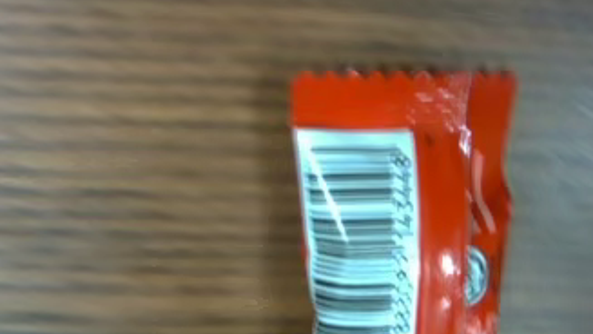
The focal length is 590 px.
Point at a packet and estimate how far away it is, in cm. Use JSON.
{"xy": [399, 133], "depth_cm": 7.7}
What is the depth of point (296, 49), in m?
0.08
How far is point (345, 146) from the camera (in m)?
0.08
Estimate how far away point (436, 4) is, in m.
0.08
